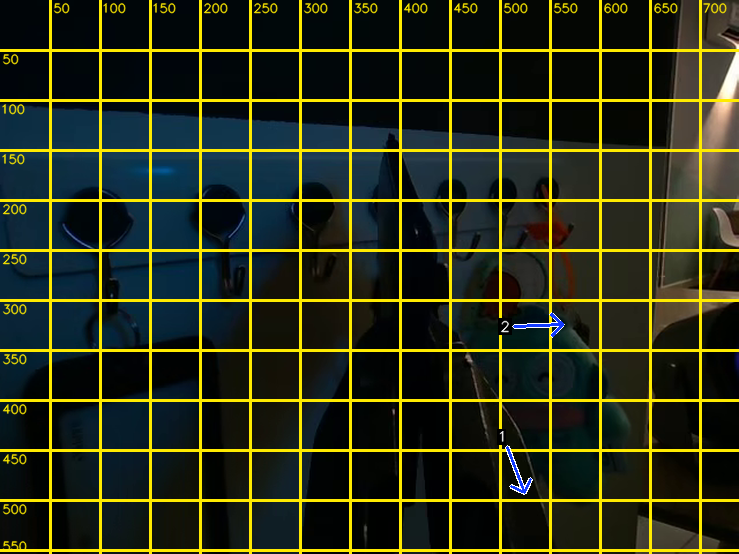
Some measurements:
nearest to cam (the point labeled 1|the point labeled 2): The point labeled 1
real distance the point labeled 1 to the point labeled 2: 0.211 metres
